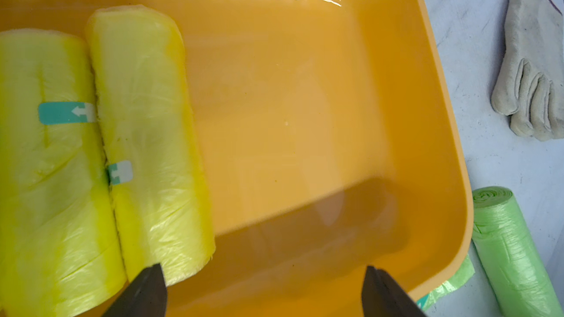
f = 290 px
To push the yellow roll @ (156, 172) away from the gripper, which side of it should your hand go on, left or right, as seen from the camera? right
Which side of the image is free of the green roll @ (520, 282), left or right? left
To group a napkin with the green roll @ (520, 282), which side of the photo, left or right, should it be placed on? right
If the green roll @ (520, 282) were moved to exactly where the yellow roll @ (156, 172) is, would it look bigger in the photo? yes
Would a rule saying the gripper must be to the left of the yellow roll @ (156, 172), in the camera's view, be satisfied? no
Consider two claims. First: the yellow roll @ (156, 172) is farther from the lens than the green roll @ (520, 282). Second: the green roll @ (520, 282) is farther from the lens than the yellow roll @ (156, 172). Which one is wrong, the second claim or the first claim? the first claim
